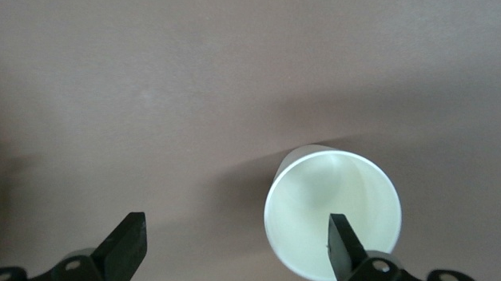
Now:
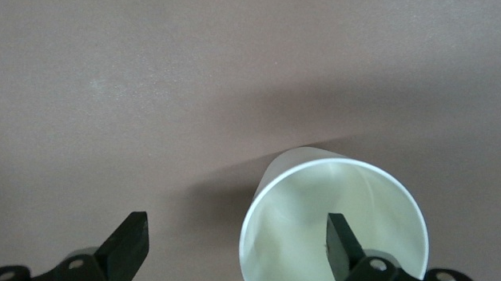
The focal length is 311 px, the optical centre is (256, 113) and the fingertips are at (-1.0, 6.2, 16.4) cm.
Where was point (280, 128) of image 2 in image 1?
[292, 129]
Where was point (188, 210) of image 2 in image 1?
[218, 195]
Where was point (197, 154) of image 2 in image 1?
[226, 150]
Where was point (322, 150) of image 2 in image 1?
[326, 147]
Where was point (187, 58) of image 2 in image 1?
[218, 74]
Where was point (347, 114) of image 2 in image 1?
[348, 118]
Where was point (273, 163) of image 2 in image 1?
[286, 157]
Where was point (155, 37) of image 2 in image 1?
[193, 57]
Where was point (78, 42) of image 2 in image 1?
[132, 61]
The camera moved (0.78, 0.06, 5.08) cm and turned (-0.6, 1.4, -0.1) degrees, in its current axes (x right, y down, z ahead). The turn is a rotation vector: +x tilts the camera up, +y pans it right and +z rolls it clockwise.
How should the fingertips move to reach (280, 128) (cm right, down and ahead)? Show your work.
In image 1: (292, 129)
Lens distortion: small
With the camera's turn undone = (292, 129) rotated by (0.6, -1.4, 0.1) degrees = (284, 126)
Disparity in x = 284 - 280 = 4 px, too small to triangulate
Estimated depth ≈ 20.4 cm
Right of the camera = (x - centre x) × depth / focal length = (280 - 256) × 20.4 / 311 = 1.6 cm
Down from the camera = (y - centre y) × depth / focal length = (128 - 113) × 20.4 / 311 = 1.0 cm
From the fingertips = (right, down, depth) - fingertips = (1.6, 1.0, 20.4) - (-1.0, 6.2, 16.4) = (2.6, -5.2, 4.0) cm
Would the fingertips close on that exact spot? no
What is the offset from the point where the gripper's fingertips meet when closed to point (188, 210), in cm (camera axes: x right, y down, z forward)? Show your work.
In image 1: (218, 195)
Lens distortion: small
With the camera's turn undone = (218, 195) rotated by (0.6, -1.4, 0.1) degrees = (210, 192)
Disparity in x = 210 - 188 = 22 px
Pixels from centre = 210 - 256 = -46 px
Depth = (focal length × move right - pixels from centre × move ahead) / disparity = (311 × 0.78 - (-46) × 5.08) / 22 = (242.58 - (-233.68)) / 22 = 476.26 / 22 = 21.6 cm
Right of the camera = (x - centre x) × depth / focal length = (188 - 256) × 21.6 / 311 = -4.7 cm
Down from the camera = (y - centre y) × depth / focal length = (210 - 113) × 21.6 / 311 = 6.7 cm
From the fingertips = (right, down, depth) - fingertips = (-4.7, 6.7, 21.6) - (-1.0, 6.2, 16.4) = (-3.7, 0.5, 5.2) cm
Would the fingertips close on that exact spot? no
